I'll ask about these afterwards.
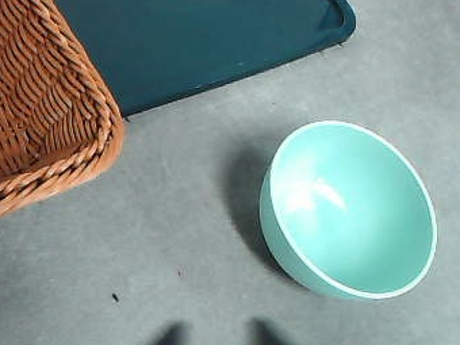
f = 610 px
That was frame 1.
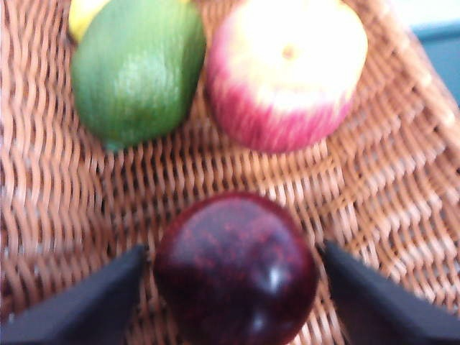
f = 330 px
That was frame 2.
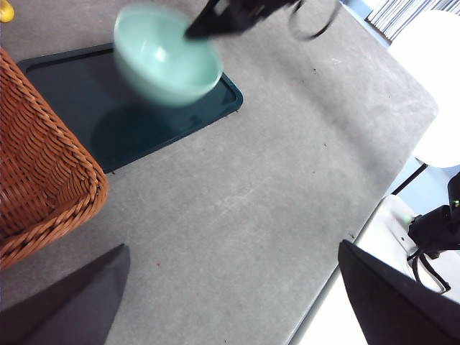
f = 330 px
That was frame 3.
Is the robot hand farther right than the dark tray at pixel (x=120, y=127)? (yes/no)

Yes

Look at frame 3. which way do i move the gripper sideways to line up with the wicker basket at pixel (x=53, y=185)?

left

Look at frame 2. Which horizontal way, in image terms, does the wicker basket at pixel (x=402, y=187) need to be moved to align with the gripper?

left

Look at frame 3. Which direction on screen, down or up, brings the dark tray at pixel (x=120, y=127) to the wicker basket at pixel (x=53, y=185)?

down

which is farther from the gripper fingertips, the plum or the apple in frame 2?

apple

